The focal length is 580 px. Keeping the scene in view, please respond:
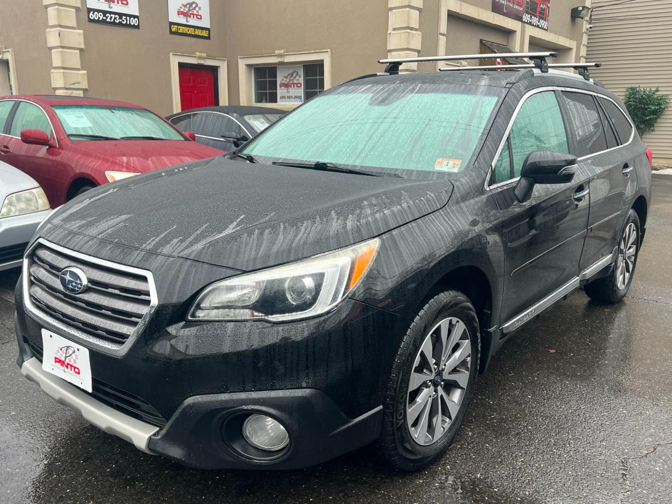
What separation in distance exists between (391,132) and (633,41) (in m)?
18.9

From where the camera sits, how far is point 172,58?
42.1ft

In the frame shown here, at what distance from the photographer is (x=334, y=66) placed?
492 inches

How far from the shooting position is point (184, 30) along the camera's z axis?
1300 centimetres

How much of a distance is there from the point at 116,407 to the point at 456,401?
1370mm

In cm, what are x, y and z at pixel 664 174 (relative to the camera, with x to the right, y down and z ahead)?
(843, -200, 1497)

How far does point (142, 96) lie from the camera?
1245 centimetres

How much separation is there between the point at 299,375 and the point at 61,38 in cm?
1124

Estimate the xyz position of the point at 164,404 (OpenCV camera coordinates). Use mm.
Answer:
(-564, 504, 1921)

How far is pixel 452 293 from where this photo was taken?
234cm

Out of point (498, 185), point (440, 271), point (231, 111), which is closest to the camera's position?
point (440, 271)

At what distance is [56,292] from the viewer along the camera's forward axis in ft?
7.24

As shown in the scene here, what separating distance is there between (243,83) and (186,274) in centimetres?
1306

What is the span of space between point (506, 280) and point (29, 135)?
4.80 m

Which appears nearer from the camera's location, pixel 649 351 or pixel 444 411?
pixel 444 411

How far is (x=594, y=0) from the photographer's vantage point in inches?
758

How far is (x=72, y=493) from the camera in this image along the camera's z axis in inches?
88.3

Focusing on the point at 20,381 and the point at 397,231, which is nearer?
the point at 397,231

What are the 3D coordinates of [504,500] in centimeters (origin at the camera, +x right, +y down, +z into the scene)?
(65, 96, 226)

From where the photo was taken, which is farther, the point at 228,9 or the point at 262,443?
the point at 228,9

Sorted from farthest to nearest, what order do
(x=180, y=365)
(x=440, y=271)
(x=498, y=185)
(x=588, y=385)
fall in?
(x=588, y=385) > (x=498, y=185) > (x=440, y=271) > (x=180, y=365)

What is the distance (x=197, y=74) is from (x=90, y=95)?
9.54 ft

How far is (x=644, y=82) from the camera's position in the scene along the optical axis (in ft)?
60.3
